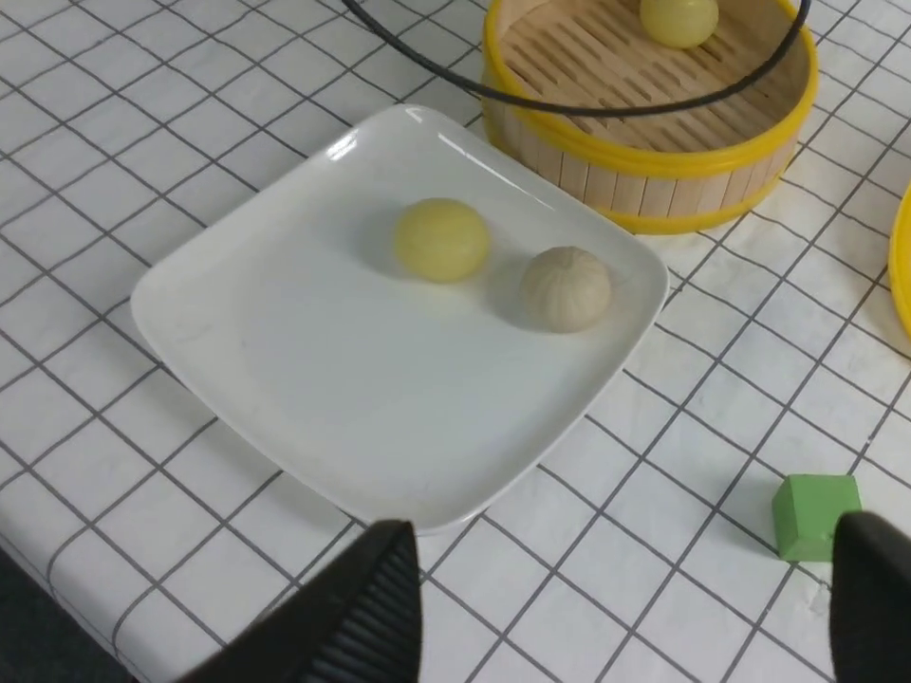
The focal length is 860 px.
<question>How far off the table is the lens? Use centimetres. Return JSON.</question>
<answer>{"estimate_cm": 41.4}</answer>
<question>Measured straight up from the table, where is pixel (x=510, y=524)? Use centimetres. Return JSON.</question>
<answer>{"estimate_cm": 0.0}</answer>
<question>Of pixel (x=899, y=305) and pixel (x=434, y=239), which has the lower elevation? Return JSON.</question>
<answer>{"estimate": "pixel (x=899, y=305)"}</answer>
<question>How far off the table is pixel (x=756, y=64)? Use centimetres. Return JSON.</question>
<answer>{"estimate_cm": 3.0}</answer>
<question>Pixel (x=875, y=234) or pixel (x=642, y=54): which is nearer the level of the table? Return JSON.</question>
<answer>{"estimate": "pixel (x=875, y=234)"}</answer>
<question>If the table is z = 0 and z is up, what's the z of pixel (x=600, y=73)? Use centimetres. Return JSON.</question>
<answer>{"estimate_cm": 2.6}</answer>
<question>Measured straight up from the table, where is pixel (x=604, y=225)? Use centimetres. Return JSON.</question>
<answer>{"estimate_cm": 2.1}</answer>
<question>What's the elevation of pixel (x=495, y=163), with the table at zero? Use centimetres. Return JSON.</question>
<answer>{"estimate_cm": 1.7}</answer>
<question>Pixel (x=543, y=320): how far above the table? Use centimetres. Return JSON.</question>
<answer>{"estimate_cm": 2.1}</answer>
